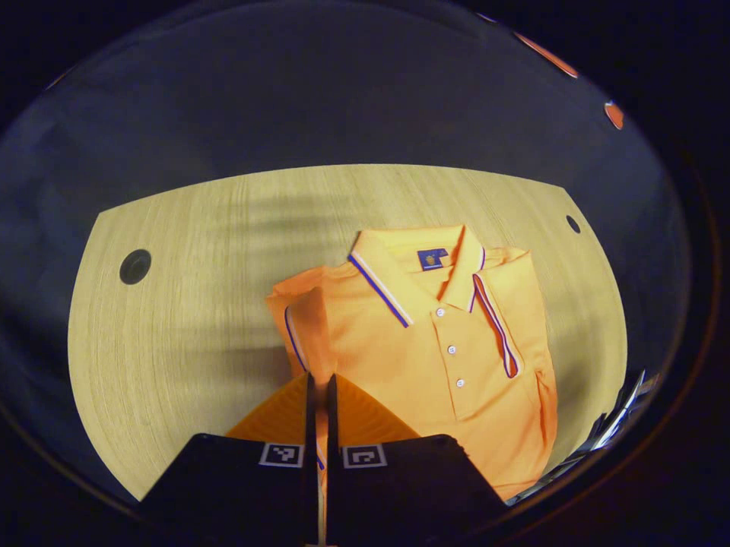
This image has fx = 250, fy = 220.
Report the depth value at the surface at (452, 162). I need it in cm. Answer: 39
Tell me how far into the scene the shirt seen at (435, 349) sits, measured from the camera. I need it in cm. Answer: 24
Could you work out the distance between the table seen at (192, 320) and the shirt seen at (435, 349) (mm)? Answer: 267
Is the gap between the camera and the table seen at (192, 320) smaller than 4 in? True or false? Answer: False
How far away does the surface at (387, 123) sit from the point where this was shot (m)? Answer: 0.28
